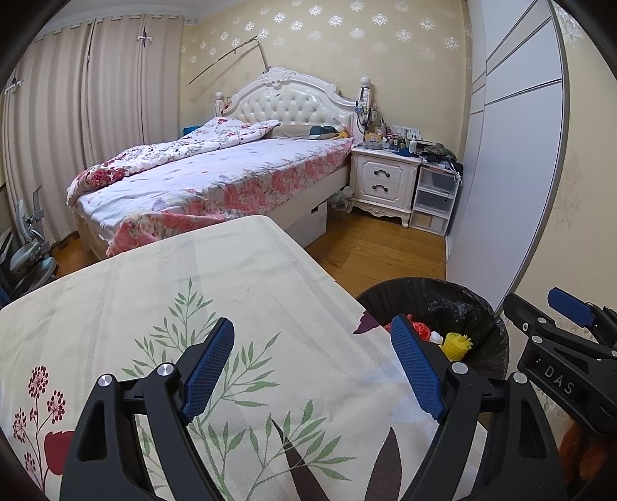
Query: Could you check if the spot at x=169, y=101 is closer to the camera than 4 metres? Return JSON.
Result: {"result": true}
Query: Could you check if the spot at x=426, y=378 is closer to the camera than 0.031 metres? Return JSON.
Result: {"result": false}
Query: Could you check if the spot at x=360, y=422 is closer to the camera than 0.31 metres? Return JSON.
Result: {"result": true}
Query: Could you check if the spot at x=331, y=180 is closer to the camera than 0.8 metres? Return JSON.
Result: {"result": false}
